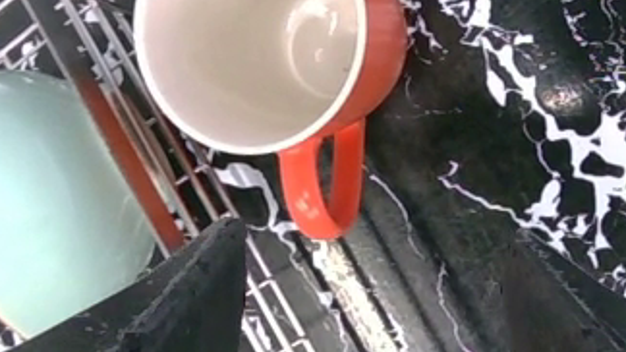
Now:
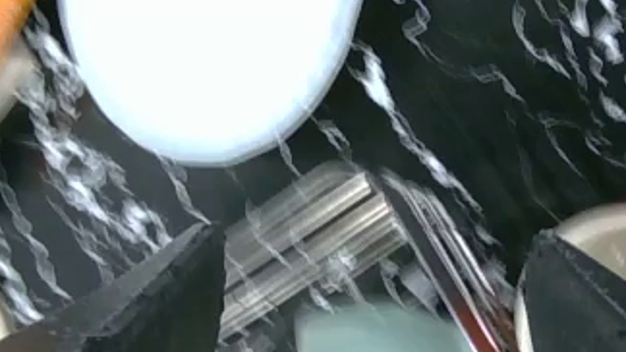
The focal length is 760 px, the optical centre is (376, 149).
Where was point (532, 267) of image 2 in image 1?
on the gripper
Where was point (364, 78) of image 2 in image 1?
out of view
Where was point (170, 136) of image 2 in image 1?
out of view
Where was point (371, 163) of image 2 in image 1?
out of view
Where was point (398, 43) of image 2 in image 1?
out of view
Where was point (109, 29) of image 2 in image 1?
out of view
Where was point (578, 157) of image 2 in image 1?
out of view
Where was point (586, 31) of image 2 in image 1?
out of view
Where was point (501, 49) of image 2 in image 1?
out of view
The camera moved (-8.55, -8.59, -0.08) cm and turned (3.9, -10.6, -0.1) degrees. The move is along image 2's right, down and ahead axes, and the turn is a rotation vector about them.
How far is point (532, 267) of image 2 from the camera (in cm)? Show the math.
Same point in image 1: it moves with the camera, so can't triangulate
Depth ≈ 14.6 cm
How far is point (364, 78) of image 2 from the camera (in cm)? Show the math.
Same point in image 1: out of view, so can't triangulate
Depth ≈ 41.2 cm
